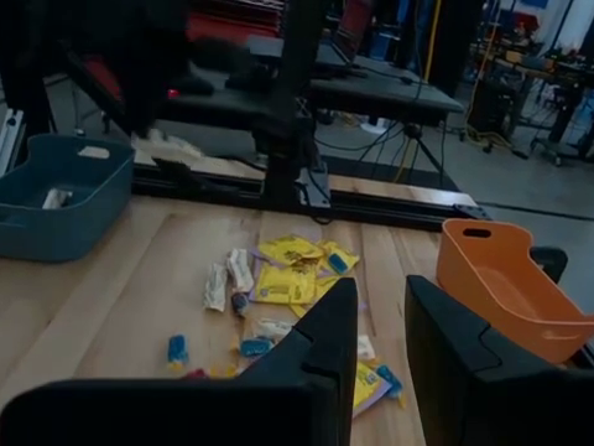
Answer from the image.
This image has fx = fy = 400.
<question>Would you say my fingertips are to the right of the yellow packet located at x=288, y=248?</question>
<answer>Yes</answer>
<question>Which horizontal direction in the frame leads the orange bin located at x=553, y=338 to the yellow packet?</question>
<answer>left</answer>
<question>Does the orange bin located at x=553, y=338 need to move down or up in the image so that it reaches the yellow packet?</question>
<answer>up</answer>
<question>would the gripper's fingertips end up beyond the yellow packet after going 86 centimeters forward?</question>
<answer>Yes</answer>
